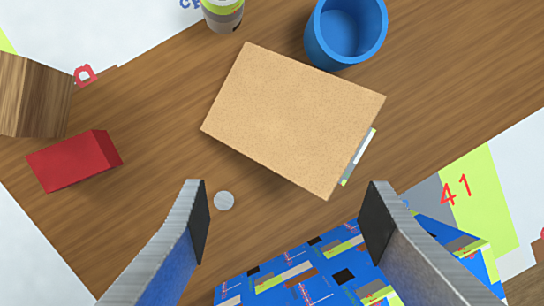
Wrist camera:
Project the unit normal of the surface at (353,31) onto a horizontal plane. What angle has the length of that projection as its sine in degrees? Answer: 2 degrees
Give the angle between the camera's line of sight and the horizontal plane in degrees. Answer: 80 degrees
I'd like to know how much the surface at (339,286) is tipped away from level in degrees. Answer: 90 degrees
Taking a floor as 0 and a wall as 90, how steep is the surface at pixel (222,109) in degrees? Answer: 28 degrees
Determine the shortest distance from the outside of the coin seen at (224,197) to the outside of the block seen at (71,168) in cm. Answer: 9.0 centimetres
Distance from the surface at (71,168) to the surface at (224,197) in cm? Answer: 13.2 centimetres
